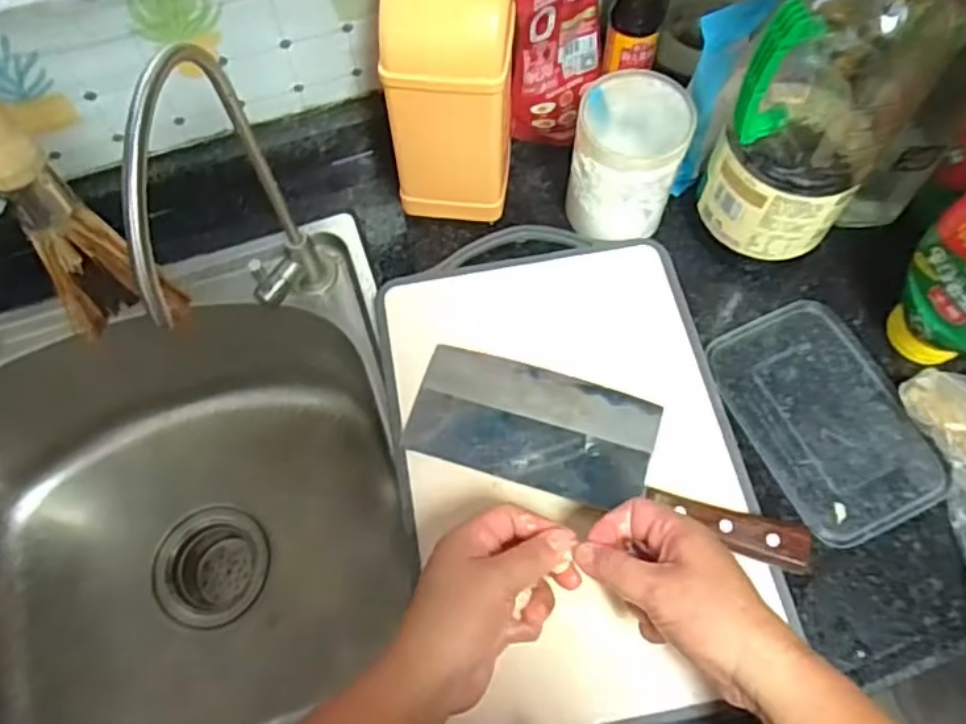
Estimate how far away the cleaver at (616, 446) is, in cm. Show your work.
Opposite edges: (413, 404), (811, 537)
Real size ≈ 29.2 cm
Size in the image = √((811 - 413)² + (537 - 404)²) = 420 px
Focal length ≈ 740 px
Distance = focal length × real size / size in the image = 740 × 29.2 / 420 = 51.4 cm
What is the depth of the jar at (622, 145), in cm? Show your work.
Opposite edges: (630, 70), (630, 240)
Real size ≈ 13.6 cm
Size in the image = 240 - 70 = 170 px
Distance = focal length × real size / size in the image = 740 × 13.6 / 170 = 59.2 cm
